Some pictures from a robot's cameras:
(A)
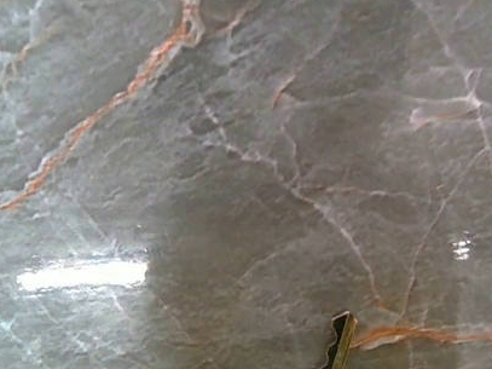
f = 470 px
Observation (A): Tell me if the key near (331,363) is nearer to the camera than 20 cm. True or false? true
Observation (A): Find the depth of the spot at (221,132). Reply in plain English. Looking through the camera, the spot at (221,132) is about 7.8 cm away.
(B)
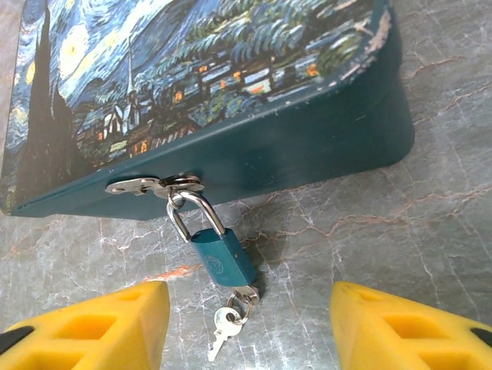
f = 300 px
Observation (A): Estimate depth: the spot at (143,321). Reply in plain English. The distance from the camera to the spot at (143,321) is 8.9 cm.
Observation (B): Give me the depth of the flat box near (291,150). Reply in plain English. The distance between the camera and the flat box near (291,150) comes out to 9.0 cm.
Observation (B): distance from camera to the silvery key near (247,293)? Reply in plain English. The distance between the lens and the silvery key near (247,293) is 14.0 cm.
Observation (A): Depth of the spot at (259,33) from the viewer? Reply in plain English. The estimated depth of the spot at (259,33) from the camera is 7.3 cm.
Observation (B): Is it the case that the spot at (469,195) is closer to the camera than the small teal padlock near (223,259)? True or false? true
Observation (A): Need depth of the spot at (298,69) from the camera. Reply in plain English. From where the picture was taken, the spot at (298,69) is about 7.4 cm away.
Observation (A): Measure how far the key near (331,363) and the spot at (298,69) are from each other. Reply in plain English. Between the key near (331,363) and the spot at (298,69), the distance is 5.4 cm.
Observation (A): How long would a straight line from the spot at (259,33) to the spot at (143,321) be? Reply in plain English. The spot at (259,33) and the spot at (143,321) sit about 5.5 cm from each other.
